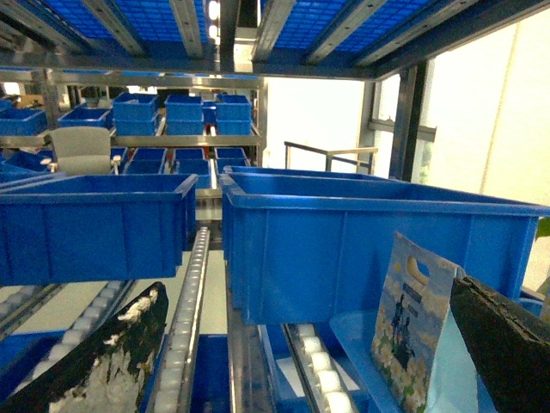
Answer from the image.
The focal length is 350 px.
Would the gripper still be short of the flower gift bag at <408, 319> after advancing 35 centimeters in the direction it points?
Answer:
no
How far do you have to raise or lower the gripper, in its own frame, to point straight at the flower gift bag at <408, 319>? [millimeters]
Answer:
It's 189 millimeters down.
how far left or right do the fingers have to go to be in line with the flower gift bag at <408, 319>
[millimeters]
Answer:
That's 114 millimeters to the right.
